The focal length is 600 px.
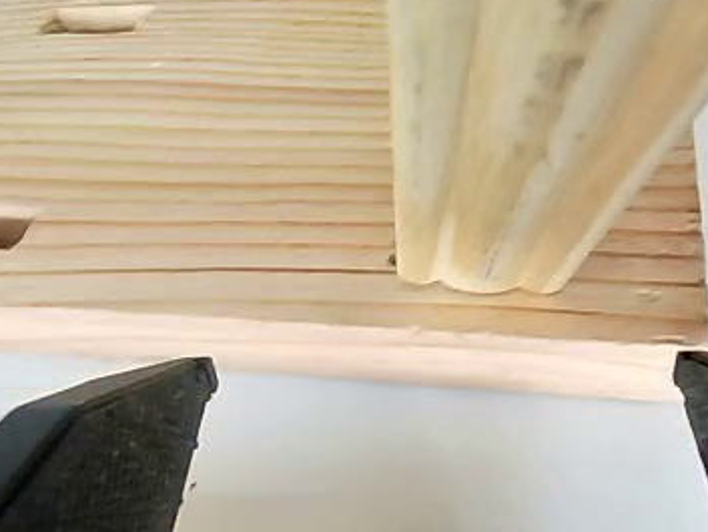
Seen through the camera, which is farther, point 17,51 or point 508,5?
point 17,51

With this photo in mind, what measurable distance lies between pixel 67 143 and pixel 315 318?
101mm

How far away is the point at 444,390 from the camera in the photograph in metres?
0.152

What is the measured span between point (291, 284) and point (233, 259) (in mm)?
18

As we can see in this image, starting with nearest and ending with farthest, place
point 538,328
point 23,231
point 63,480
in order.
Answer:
point 63,480, point 538,328, point 23,231

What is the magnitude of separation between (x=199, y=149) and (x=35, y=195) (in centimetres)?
4.6

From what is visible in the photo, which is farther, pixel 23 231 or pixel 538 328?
pixel 23 231

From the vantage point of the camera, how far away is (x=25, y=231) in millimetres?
179

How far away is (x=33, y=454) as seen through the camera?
6.4 centimetres

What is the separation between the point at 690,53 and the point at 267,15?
0.555ft

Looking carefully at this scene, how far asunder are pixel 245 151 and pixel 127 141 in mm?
36

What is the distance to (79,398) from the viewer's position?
7.4cm

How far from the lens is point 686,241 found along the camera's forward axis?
0.134 meters

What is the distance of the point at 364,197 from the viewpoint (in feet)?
0.534

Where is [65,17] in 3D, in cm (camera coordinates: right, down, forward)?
(-10.0, -8.6, 23.8)

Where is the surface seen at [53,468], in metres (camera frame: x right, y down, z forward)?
(-0.030, 0.021, 0.064)

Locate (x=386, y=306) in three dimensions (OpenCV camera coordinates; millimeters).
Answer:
(8, 9, 141)

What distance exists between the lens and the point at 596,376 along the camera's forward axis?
0.137m

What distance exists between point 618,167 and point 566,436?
73 mm

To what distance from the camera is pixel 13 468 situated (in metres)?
0.063

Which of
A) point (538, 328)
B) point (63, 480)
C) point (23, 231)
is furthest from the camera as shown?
point (23, 231)

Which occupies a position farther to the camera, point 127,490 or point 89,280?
point 89,280

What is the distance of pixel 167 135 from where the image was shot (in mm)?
189
